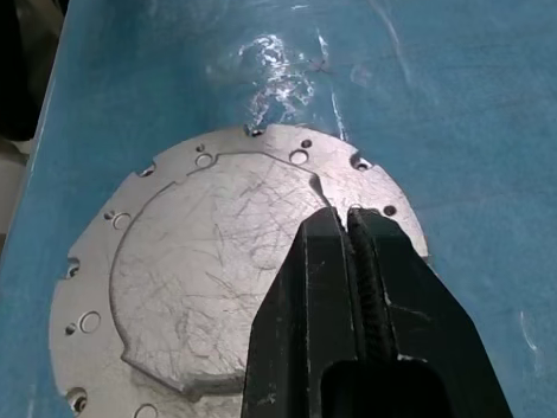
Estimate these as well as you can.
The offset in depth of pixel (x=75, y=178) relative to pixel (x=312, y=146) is 4.2 cm.
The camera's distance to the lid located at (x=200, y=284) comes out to 13.4 cm.
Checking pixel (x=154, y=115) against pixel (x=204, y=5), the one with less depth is pixel (x=154, y=115).
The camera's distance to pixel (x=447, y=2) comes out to 22.4 cm.
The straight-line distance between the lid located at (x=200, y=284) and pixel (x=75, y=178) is 9.4 cm.
